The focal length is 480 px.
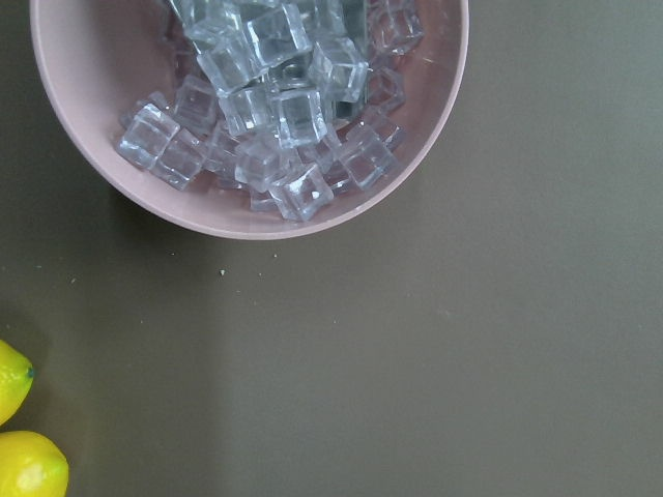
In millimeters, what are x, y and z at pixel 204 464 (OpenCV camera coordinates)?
(-91, 154, 339)

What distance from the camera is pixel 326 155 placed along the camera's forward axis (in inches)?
10.06

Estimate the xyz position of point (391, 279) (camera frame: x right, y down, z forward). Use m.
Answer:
(0.041, 0.022, 0.335)

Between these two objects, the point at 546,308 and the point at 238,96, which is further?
the point at 546,308

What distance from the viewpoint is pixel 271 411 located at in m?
0.34

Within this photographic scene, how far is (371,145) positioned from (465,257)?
5.01 inches

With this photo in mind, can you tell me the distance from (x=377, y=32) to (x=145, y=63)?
137mm

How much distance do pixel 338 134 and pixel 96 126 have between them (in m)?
0.12

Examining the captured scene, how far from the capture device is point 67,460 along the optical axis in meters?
0.33

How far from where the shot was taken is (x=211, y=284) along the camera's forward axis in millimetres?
328

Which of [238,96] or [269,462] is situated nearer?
[238,96]

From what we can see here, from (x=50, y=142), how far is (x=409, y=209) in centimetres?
24.2

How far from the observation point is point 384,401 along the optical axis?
34.3 cm

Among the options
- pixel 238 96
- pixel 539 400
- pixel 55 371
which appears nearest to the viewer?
pixel 238 96

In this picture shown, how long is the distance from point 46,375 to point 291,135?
243 mm

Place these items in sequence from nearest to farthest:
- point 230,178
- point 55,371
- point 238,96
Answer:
point 238,96, point 230,178, point 55,371

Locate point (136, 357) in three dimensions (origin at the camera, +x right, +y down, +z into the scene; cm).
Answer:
(-13.5, 7.6, 32.9)

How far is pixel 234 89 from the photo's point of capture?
23.7 cm

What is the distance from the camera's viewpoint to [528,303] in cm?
34.2

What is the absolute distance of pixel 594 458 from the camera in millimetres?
357

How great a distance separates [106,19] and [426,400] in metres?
0.31

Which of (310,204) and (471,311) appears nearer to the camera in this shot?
(310,204)

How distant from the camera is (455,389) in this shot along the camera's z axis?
345 mm
